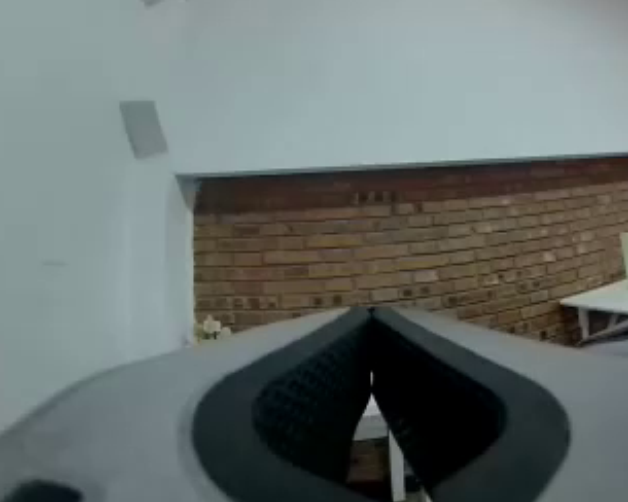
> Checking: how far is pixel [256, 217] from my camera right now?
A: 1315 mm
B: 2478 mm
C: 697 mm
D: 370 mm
A
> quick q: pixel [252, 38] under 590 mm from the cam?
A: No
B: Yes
A
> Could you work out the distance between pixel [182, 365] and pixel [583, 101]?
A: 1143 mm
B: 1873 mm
B
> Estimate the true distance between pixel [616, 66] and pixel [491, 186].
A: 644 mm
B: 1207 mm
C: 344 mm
B
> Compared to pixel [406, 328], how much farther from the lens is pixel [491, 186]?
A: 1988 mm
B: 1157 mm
B
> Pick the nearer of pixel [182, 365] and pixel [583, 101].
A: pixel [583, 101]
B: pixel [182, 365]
B
